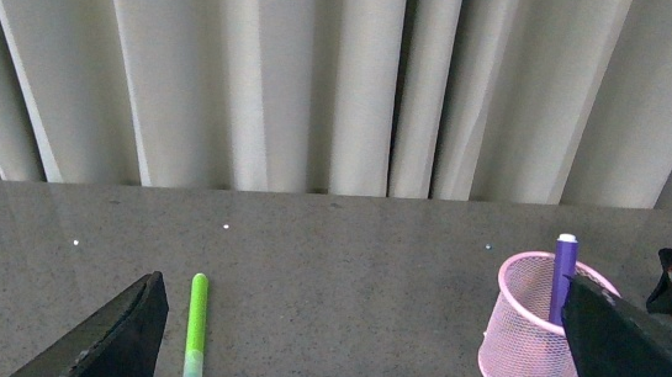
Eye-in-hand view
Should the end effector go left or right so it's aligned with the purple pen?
Confirmed: right.

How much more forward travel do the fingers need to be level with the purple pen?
236 mm ahead.

